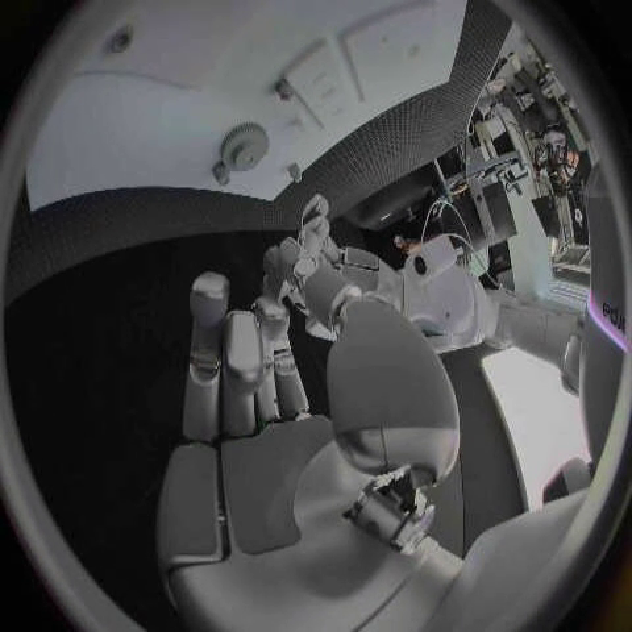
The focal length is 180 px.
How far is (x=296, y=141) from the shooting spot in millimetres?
214

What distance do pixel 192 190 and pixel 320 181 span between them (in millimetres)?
280

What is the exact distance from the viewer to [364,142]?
0.281 m

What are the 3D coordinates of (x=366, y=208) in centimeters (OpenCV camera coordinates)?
(43.2, -66.3, 124.4)

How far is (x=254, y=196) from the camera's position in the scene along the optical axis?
29.9 centimetres

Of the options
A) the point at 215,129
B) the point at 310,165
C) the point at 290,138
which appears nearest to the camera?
the point at 215,129

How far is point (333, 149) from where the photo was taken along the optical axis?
10.71 inches

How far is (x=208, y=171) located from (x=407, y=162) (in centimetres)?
55.1

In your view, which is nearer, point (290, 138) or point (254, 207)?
point (290, 138)

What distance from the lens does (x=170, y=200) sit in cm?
18.1

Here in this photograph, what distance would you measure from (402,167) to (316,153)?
0.378 m

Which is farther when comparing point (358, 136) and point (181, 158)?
point (358, 136)

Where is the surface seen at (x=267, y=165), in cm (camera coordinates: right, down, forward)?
(-6.7, -18.8, 23.6)

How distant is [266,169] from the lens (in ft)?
0.795

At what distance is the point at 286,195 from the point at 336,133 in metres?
0.167

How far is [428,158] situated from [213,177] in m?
0.641

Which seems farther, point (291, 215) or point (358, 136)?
point (291, 215)

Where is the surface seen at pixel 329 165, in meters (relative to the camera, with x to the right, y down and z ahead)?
(0.040, -0.252, 0.320)

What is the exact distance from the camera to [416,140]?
0.311m

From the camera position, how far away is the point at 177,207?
0.661 feet

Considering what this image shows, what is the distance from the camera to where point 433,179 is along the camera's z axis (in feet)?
3.160

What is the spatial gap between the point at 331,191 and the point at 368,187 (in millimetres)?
170

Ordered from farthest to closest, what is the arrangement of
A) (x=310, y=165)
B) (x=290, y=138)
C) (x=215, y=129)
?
(x=310, y=165)
(x=290, y=138)
(x=215, y=129)
